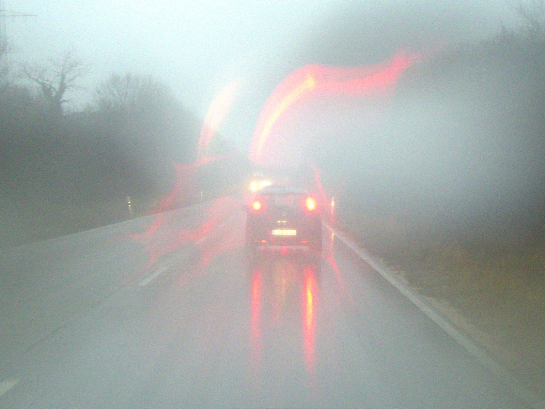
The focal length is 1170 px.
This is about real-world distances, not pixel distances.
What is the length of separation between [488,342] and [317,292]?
12.2m

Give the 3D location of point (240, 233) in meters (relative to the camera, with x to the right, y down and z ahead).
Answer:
(-0.65, 0.61, 24.24)

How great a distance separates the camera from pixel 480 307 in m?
14.7

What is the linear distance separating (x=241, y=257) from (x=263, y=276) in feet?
1.98

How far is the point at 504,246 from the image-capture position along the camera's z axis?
35314 millimetres

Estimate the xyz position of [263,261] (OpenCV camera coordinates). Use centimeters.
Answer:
(-18, 118, 2430)

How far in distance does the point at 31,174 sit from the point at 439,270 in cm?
2651

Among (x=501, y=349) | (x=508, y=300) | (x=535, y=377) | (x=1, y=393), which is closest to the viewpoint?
(x=1, y=393)

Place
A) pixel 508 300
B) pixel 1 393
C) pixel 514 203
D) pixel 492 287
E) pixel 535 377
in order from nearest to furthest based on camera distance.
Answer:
pixel 1 393
pixel 535 377
pixel 508 300
pixel 492 287
pixel 514 203

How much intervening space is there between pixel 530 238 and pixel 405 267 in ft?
35.1

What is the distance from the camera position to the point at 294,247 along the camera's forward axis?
24.2 metres

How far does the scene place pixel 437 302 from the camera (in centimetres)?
1576

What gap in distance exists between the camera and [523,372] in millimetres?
9989

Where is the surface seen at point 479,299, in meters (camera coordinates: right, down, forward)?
(2.70, 1.23, 15.17)

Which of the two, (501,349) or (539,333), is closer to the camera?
(501,349)

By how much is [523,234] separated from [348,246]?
9.56 m

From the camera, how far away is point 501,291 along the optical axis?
15.8m

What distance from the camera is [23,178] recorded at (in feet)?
141

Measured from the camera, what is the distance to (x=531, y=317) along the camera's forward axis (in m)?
12.9

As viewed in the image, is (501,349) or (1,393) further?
(501,349)

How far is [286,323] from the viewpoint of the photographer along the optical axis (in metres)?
24.1

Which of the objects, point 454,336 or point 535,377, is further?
point 454,336

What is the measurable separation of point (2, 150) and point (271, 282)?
64.0 ft
